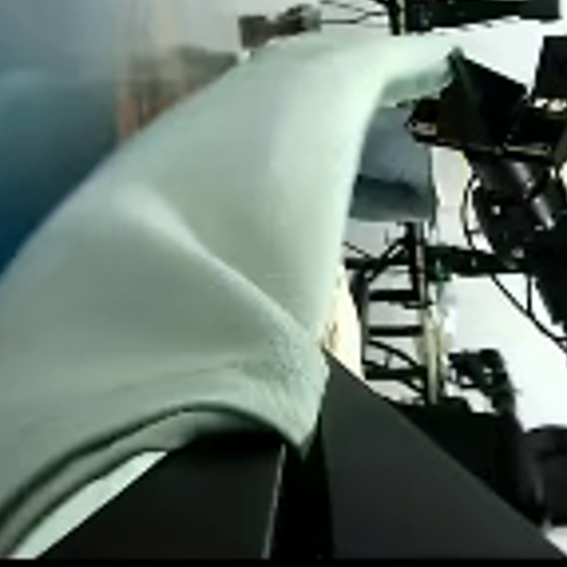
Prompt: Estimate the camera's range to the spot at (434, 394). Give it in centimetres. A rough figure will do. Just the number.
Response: 287

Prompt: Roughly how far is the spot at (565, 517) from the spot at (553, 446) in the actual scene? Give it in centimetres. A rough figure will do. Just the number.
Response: 17

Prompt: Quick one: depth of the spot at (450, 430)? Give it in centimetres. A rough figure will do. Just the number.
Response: 204

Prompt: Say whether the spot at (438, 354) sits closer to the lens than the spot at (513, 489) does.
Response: no

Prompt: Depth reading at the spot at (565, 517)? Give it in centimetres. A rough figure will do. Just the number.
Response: 206

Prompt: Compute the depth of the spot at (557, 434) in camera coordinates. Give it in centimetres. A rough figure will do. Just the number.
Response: 201

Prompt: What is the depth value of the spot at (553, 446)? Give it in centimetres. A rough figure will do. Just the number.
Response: 201

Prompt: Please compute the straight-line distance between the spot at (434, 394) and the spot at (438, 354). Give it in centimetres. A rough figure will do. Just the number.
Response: 12

